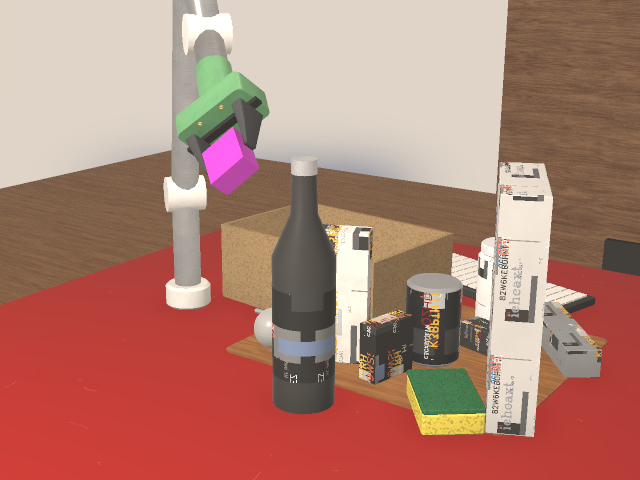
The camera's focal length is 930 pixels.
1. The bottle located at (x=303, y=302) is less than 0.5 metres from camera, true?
No
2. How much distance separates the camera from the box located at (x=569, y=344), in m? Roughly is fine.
1.2
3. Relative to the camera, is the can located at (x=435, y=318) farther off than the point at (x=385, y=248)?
No
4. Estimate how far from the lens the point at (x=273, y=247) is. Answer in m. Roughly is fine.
1.4
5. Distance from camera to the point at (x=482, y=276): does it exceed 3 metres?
No
